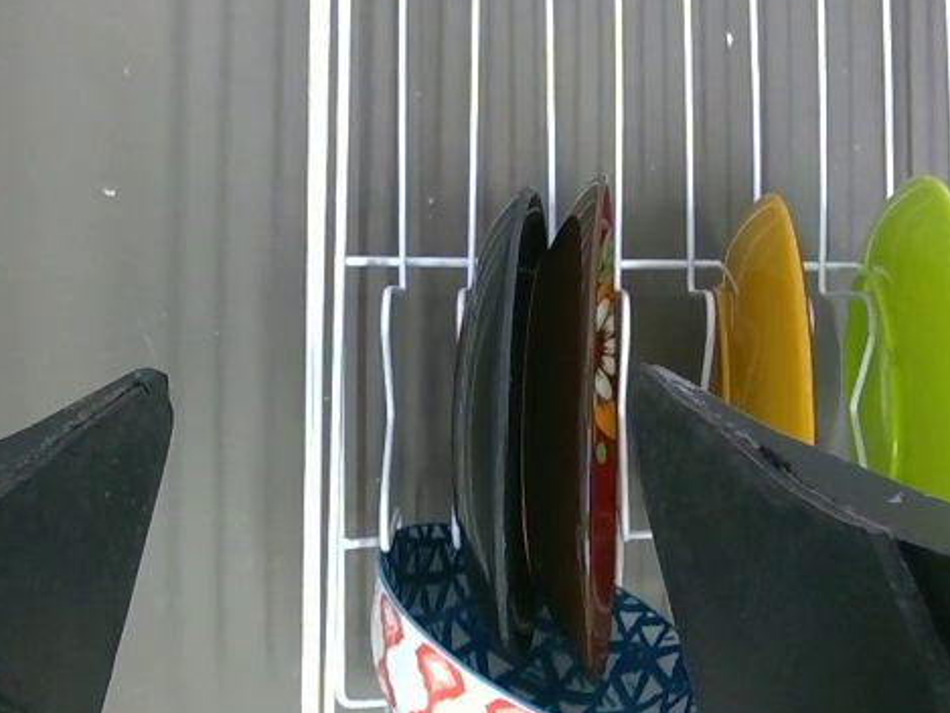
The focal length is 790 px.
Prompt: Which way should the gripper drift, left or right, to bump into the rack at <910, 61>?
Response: right

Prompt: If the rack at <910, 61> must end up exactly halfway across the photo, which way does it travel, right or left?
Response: left

